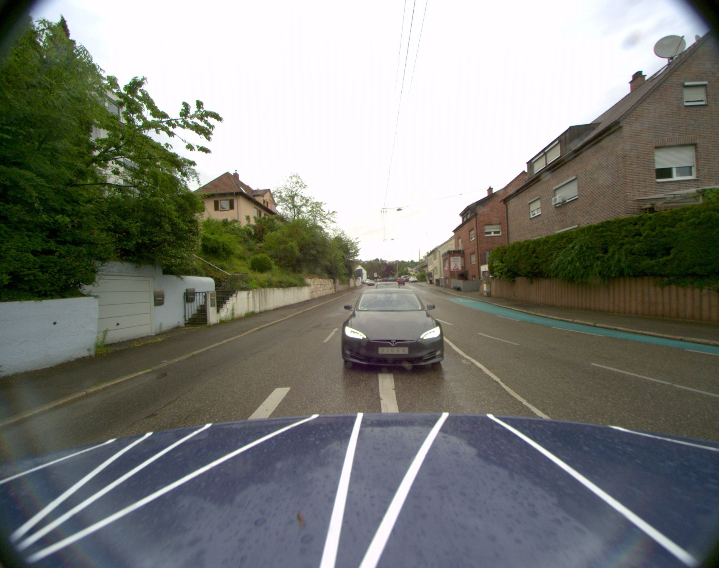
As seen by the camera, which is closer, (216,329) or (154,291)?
(154,291)

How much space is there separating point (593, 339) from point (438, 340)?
6.27 meters

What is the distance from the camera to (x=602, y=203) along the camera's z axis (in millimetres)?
13088

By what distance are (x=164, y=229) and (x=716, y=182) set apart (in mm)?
23068

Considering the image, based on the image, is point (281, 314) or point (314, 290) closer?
point (281, 314)

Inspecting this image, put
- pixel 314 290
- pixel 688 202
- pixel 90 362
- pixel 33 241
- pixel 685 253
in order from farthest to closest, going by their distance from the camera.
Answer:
pixel 314 290 > pixel 688 202 > pixel 685 253 > pixel 90 362 > pixel 33 241

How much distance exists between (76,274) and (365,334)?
682 centimetres

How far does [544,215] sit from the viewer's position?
1761cm

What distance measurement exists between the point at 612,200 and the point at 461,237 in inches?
874

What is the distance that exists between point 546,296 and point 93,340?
61.7 ft

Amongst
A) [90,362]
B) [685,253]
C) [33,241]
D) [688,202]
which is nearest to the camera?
[33,241]

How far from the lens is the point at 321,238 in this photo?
29508mm

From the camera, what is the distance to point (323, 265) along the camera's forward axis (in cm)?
3504

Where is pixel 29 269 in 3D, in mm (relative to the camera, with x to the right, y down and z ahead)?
(-6660, -339, 5078)

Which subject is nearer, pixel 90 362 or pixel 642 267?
pixel 90 362

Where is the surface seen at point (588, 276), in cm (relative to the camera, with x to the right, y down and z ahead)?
(1033, -48, 1146)

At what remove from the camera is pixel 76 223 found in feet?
19.6

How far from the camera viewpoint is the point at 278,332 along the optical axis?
383 inches

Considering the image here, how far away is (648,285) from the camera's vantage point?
9.84 meters

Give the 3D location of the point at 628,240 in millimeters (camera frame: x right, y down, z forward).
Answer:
(10582, -1832, 10003)

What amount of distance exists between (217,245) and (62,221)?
962 cm

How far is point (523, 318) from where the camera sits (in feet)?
37.9

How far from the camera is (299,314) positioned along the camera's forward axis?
1476cm
